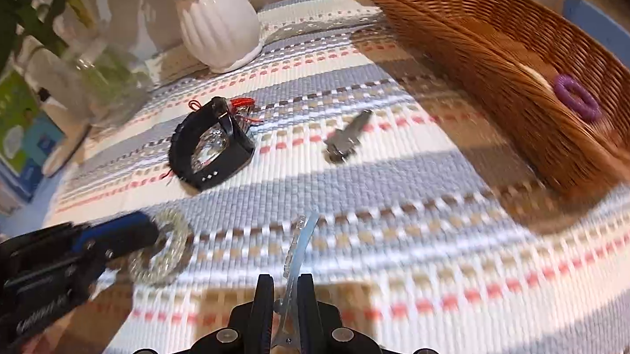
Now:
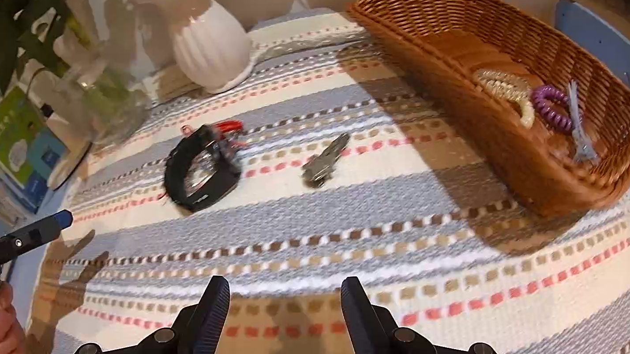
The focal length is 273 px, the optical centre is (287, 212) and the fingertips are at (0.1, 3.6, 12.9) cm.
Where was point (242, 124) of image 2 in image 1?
[254, 101]
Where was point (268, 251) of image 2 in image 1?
[289, 231]
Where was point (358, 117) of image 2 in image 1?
[377, 95]
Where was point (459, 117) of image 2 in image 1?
[483, 97]
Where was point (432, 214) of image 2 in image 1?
[464, 192]
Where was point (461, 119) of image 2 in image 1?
[485, 99]
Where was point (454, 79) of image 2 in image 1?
[485, 53]
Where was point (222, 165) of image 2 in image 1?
[234, 140]
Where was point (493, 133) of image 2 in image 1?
[523, 110]
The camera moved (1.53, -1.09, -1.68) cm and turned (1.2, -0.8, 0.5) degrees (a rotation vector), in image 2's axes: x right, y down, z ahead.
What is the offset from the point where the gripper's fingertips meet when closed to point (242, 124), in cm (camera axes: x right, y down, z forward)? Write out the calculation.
In image 1: (254, 101)
Lens distortion: too large to triangulate
Depth by eye: about 25.7 cm
Right of the camera: about -4.4 cm
Down from the camera: about -8.7 cm
Offset = (right, down, depth) - fingertips = (-4.4, -8.7, 25.7) - (0.1, 3.6, 12.9) = (-4.5, -12.3, 12.8) cm
Between the fingers? no
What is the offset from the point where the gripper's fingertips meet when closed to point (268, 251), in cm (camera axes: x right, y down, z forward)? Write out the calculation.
In image 1: (289, 231)
Lens distortion: small
With the camera's turn undone = (289, 231) rotated by (-1.2, 0.8, -0.5) degrees = (293, 237)
Parallax in x = 293 - 268 = 25 px
Pixels from centre = 293 - 287 = 6 px
Depth = (focal length * move right - pixels from centre * move ahead) / parallax = (273 * 1.53 - 6 * (-1.68)) / 25 = (417.69 - (-10.08)) / 25 = 427.77 / 25 = 17.1 cm
Right of the camera = (x - centre x) * depth / focal length = (268 - 287) * 17.1 / 273 = -1.2 cm
Down from the camera = (y - centre y) * depth / focal length = (251 - 212) * 17.1 / 273 = 2.4 cm
Offset = (right, down, depth) - fingertips = (-1.2, 2.4, 17.1) - (0.1, 3.6, 12.9) = (-1.3, -1.2, 4.2) cm
Between the fingers? no
